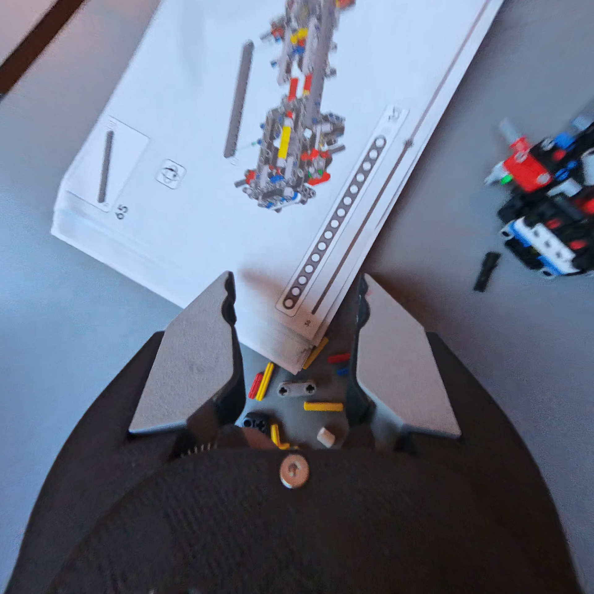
> So is the surface at (454, 270) further from the camera than 10 centimeters, would you say?
yes
> Please compute the straight-line distance between the single black pin at (485, 271) and the instruction booklet at (199, 199).
approx. 18.3 centimeters
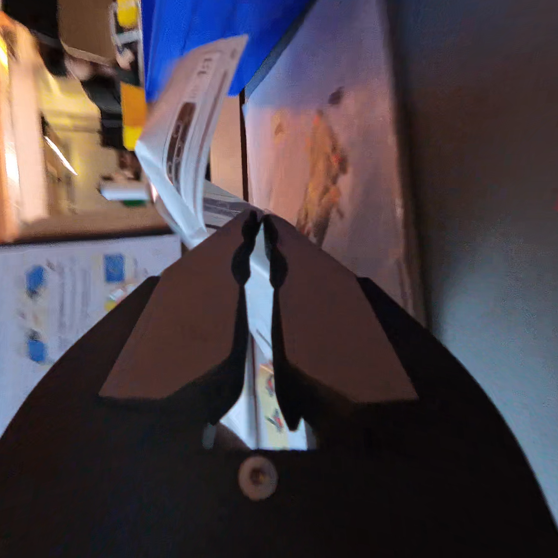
> So is the open instruction booklet at (328, 159) further from the camera than 11 centimeters, would you say?
yes
> Please compute the straight-line distance between the open instruction booklet at (328, 159) and the surface at (469, 285).
approx. 11.6 centimeters
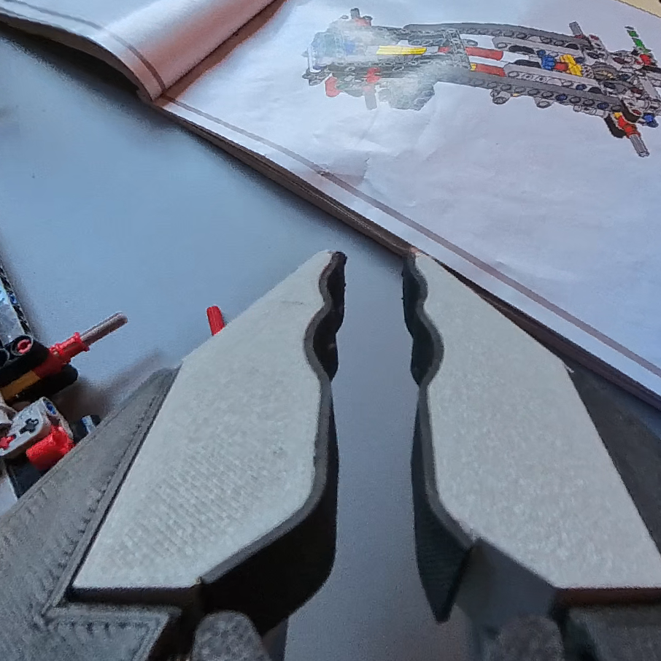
> So is the surface at (147, 578) further from the camera than 10 centimeters, would you say?
no
> Please compute the straight-line distance between the grey table at (130, 190) and the booklet at (509, 182).
approx. 15.3 centimeters
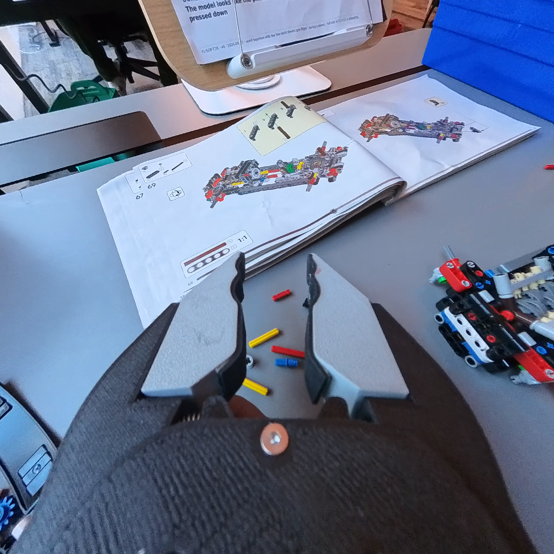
> So is the grey desk at (419, 239) further from the camera than 9.2 centimeters, would you say?
yes
> Please compute the straight-line distance between the surface at (513, 68) and the grey desk at (419, 239).
approx. 35.4 centimeters
